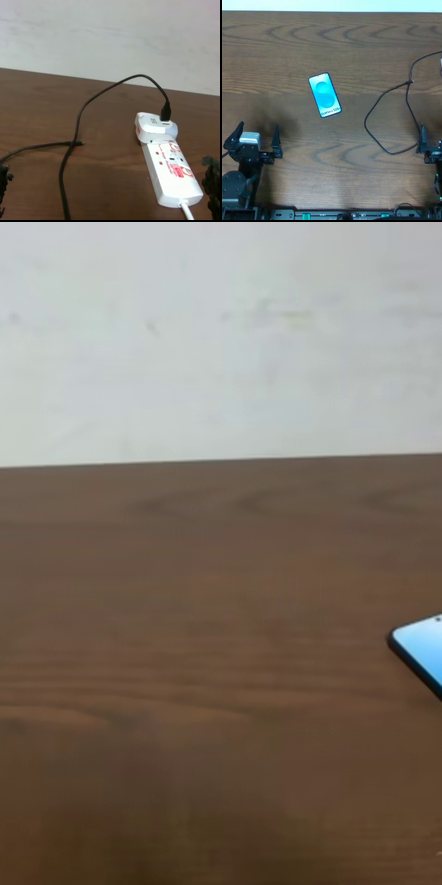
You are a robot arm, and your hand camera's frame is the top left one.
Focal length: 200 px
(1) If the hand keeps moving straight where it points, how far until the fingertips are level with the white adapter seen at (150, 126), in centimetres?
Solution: 21.5 cm.
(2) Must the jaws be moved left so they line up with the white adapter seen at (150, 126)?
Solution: No.
